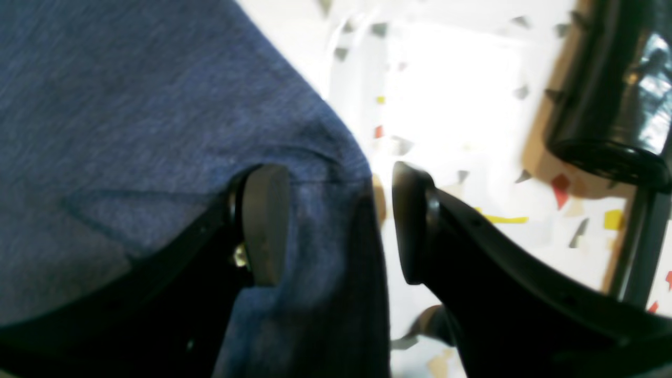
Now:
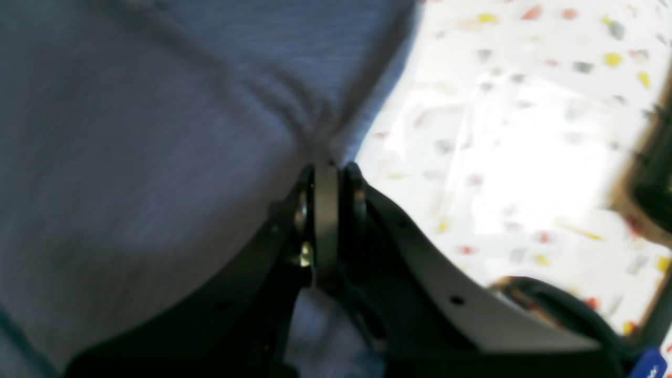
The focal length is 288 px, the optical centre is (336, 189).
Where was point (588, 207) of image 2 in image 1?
[505, 183]
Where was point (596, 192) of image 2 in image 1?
[513, 160]
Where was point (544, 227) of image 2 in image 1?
hidden
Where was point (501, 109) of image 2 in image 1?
[365, 82]
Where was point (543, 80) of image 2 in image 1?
[411, 20]
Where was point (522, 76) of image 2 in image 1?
[381, 23]
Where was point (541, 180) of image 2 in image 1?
[444, 166]
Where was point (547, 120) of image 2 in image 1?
[431, 80]
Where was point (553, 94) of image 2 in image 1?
[430, 39]
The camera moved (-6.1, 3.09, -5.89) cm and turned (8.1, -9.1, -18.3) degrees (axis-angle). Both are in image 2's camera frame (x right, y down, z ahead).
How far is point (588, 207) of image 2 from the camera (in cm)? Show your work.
In image 1: (505, 183)
Lens distortion: small
With the camera's turn undone = (505, 183) rotated by (-8.1, 9.1, 18.3) degrees = (563, 294)
Disparity in y = 294 - 207 = 87 px
Pixels from centre = 294 - 189 = 105 px
Depth = (focal length × move down - pixels from centre × move ahead) / disparity = (288 × 3.09 - 105 × (-5.89)) / 87 = (889.92 - (-618.45)) / 87 = 1508.37 / 87 = 17.3 cm
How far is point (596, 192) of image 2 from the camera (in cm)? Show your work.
In image 1: (513, 160)
Lens distortion: small
With the camera's turn undone = (513, 160) rotated by (-8.1, 9.1, 18.3) degrees = (579, 272)
Disparity in y = 272 - 192 = 80 px
Pixels from centre = 272 - 189 = 83 px
Depth = (focal length × move down - pixels from centre × move ahead) / disparity = (288 × 3.09 - 83 × (-5.89)) / 80 = (889.92 - (-488.87)) / 80 = 1378.79 / 80 = 17.2 cm
